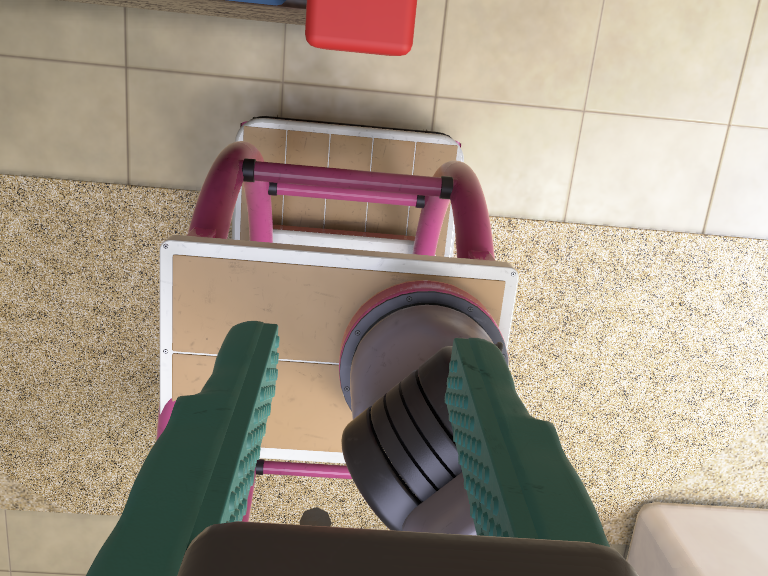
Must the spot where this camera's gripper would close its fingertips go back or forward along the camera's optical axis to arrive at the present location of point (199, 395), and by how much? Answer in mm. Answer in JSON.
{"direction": "back", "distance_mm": 41}

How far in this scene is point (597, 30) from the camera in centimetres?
162.0

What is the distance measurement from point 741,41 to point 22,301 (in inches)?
73.25

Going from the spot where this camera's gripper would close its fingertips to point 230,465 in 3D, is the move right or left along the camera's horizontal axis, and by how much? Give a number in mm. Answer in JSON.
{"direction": "left", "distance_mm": 19}

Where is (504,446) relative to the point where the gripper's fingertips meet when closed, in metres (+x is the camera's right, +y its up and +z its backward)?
(0.026, -0.010, 0.046)

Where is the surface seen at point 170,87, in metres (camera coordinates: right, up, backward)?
(-0.497, 0.467, -1.626)

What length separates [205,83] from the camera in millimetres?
1626

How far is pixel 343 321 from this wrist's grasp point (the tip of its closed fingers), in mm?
588

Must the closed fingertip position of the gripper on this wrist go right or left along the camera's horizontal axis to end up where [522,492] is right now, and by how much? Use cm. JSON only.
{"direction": "right", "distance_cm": 2.7}

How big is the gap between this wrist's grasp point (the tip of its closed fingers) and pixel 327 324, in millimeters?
589

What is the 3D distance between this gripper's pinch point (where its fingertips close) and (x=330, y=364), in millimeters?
607

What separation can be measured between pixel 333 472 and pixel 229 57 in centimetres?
96.5

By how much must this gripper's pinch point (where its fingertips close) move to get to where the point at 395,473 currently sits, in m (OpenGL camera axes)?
(0.014, -0.125, -0.370)

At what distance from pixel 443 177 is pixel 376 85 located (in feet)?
2.39

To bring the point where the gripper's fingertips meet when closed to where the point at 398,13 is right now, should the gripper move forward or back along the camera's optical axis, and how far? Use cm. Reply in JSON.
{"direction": "forward", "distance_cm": 39.9}

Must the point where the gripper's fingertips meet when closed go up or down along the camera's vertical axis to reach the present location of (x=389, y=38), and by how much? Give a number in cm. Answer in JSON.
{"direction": "up", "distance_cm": 22.2}

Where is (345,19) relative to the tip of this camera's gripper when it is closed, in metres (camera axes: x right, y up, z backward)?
(-0.026, 0.235, -0.399)

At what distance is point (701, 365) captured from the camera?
1.89 metres

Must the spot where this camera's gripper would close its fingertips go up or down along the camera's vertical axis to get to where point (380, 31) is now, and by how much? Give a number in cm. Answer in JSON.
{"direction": "up", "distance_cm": 22.7}

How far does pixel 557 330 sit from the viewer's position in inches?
72.51
